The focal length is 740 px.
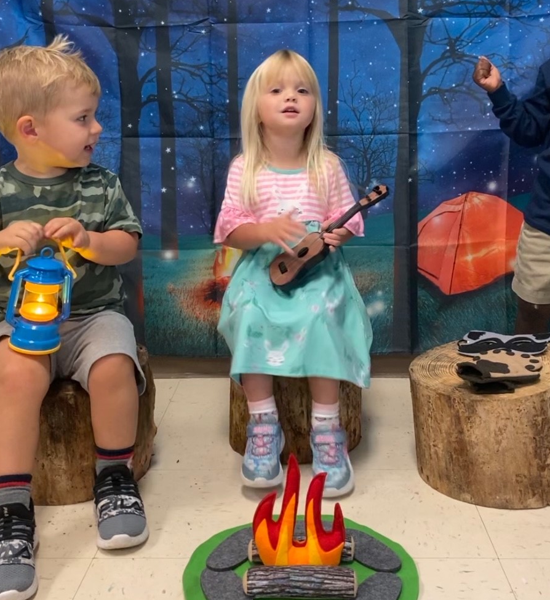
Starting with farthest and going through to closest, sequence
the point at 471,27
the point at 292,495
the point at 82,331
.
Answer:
the point at 471,27, the point at 82,331, the point at 292,495

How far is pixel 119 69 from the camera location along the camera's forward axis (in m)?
2.39

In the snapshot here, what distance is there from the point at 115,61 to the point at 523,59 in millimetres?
1301

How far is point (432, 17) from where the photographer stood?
90.5 inches

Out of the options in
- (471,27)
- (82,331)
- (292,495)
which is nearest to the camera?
(292,495)

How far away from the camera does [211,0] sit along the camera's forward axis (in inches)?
91.9

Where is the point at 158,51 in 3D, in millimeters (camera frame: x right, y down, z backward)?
(-374, -798, -2376)

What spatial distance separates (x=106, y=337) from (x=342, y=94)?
1165 millimetres

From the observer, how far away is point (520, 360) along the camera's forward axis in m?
1.81

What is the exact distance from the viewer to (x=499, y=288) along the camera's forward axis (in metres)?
2.47

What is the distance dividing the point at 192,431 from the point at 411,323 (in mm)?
834

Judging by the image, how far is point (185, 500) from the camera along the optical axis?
1.81m

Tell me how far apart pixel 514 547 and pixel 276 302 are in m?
0.80

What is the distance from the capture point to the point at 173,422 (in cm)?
231

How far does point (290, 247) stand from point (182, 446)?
2.27 feet

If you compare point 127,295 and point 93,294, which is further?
point 127,295

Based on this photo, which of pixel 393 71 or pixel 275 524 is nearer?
pixel 275 524

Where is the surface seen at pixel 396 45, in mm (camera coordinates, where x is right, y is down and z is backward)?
(385, -809, -2321)

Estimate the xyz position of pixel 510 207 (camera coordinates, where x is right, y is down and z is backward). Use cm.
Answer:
(78, -31, -240)

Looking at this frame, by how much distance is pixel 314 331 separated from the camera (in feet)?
5.99

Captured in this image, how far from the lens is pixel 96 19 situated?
7.76ft

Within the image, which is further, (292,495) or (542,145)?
(542,145)

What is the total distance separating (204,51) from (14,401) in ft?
4.35
